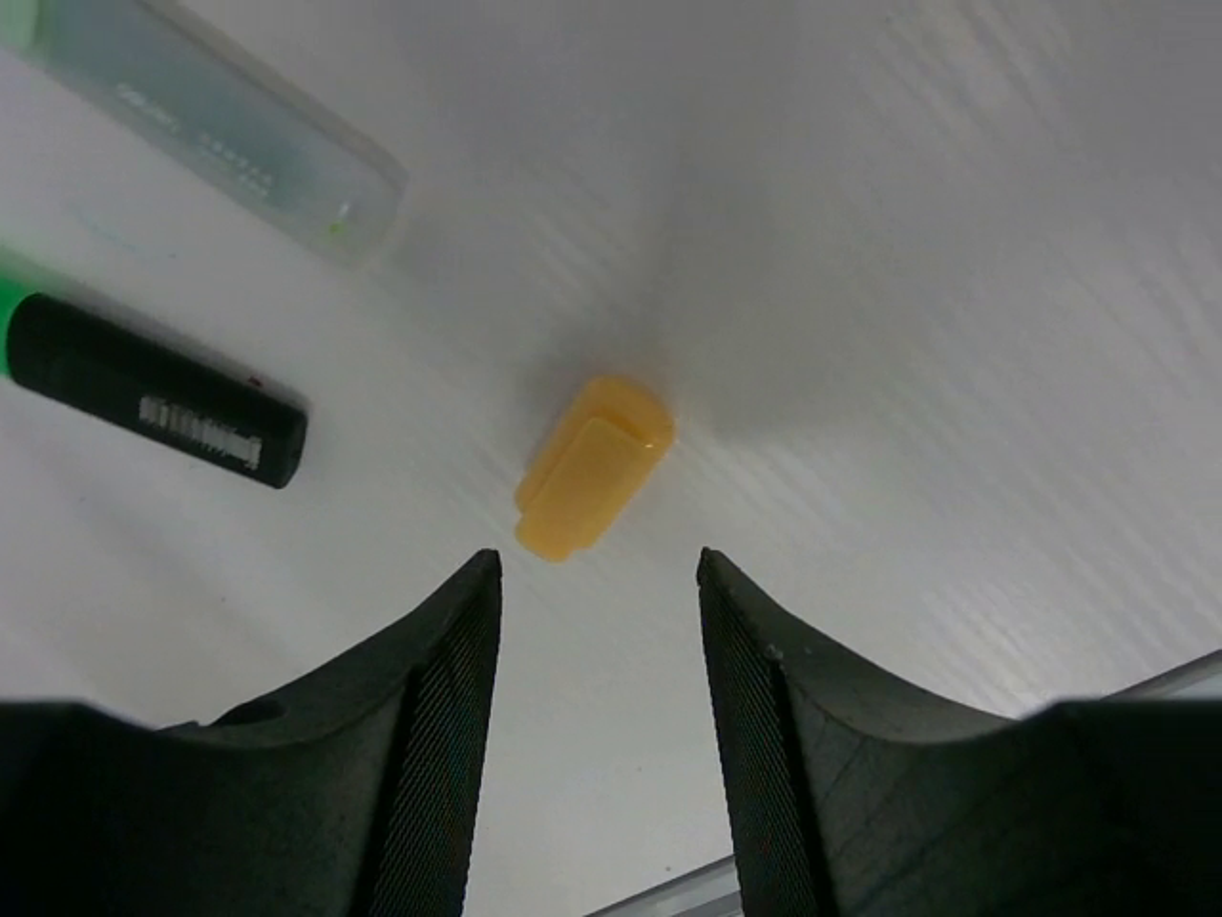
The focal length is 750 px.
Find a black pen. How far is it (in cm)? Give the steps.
Location: (163, 398)
Edge pixels: (131, 432), (167, 345)
Size in pixels = sqrt((167 - 131)**2 + (432 - 345)**2) = 94 px
Actual size ~ 2.5 cm
Distance = focal length * actual size / size in pixels = 750 * 2.5 / 94 = 19.9 cm
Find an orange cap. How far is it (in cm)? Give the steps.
Location: (594, 463)
Edge pixels: (532, 550), (646, 388)
Size in pixels = sqrt((646 - 532)**2 + (550 - 388)**2) = 198 px
Actual size ~ 4.7 cm
Distance = focal length * actual size / size in pixels = 750 * 4.7 / 198 = 17.8 cm
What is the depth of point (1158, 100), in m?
0.13
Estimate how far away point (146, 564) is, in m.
0.23
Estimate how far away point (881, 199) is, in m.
0.14
